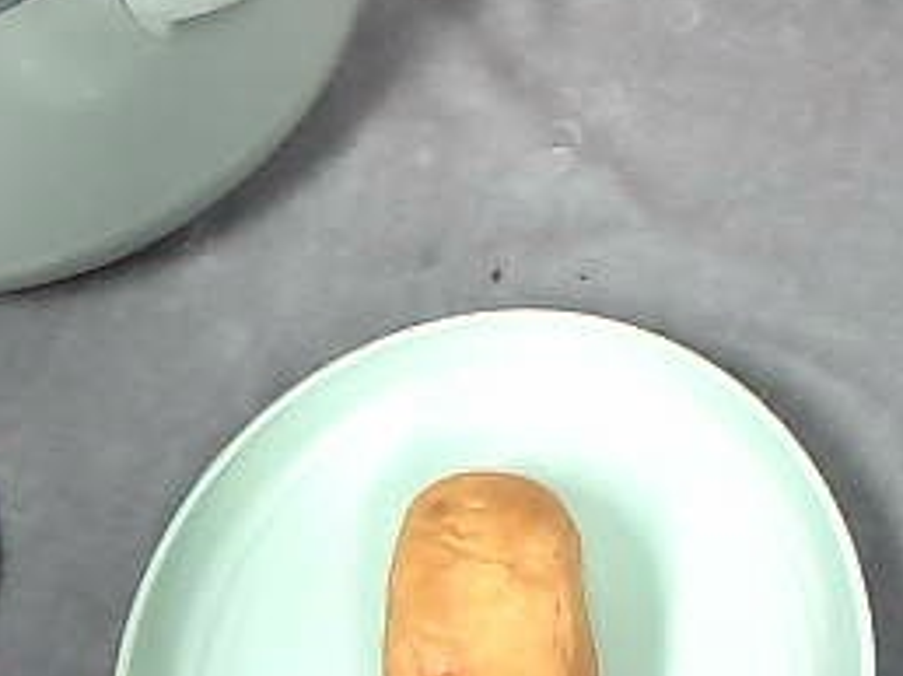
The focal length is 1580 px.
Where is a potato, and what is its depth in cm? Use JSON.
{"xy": [491, 642], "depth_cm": 38.1}
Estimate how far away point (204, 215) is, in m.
0.539
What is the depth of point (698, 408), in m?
0.447
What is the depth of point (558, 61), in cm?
54.8
